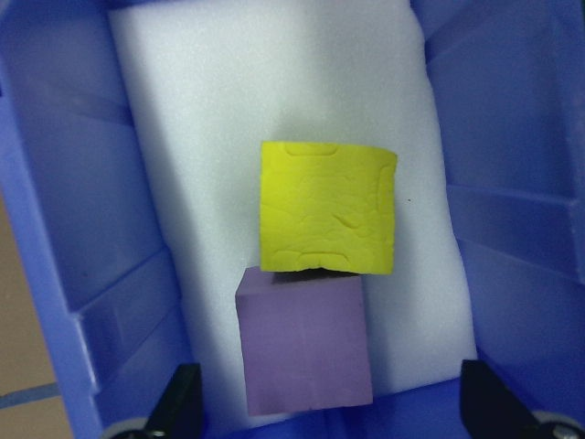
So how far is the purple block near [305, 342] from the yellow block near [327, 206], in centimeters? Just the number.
6.2
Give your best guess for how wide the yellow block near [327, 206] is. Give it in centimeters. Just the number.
6.0
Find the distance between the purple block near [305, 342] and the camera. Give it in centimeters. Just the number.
19.1
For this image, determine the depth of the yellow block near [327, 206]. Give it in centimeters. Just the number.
18.6
